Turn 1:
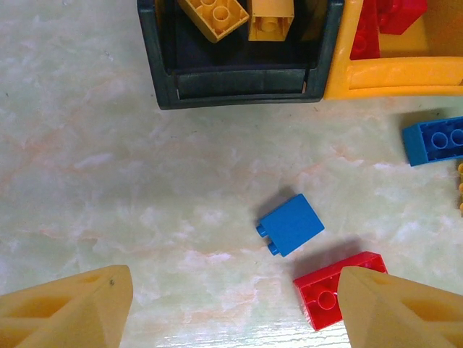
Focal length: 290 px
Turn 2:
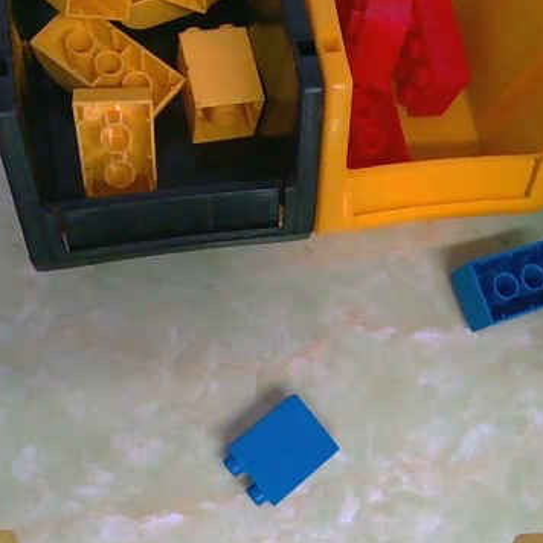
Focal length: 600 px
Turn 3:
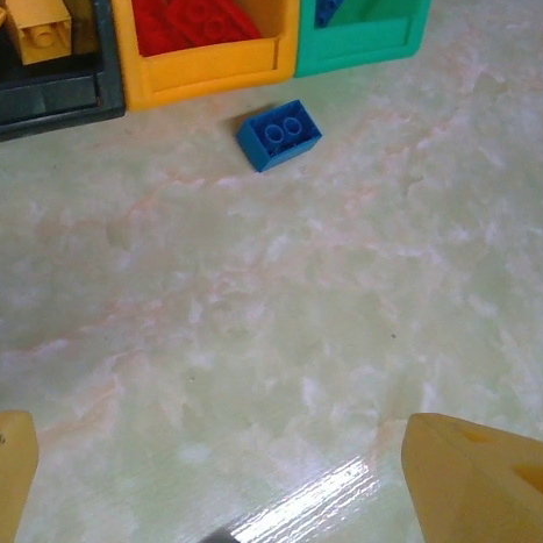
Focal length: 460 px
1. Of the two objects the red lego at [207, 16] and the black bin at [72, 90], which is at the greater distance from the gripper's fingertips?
the red lego
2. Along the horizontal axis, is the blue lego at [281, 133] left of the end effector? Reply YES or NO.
NO
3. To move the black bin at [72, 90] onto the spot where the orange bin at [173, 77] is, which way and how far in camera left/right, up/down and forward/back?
right 0.053 meters, up 0.016 meters and forward 0.023 meters
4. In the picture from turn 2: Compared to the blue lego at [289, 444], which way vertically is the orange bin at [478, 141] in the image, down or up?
up
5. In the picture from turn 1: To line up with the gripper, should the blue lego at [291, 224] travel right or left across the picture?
left
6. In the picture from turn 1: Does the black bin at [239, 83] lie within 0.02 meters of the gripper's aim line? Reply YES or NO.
NO
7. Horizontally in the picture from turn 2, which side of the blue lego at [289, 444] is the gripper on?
left
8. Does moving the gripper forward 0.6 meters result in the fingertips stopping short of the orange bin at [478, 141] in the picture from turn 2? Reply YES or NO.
NO
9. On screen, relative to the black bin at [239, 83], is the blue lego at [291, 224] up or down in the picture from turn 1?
down
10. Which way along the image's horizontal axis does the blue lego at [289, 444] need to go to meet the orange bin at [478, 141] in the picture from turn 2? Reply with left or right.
right
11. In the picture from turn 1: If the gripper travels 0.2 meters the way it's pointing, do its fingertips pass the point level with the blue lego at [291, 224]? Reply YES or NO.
YES
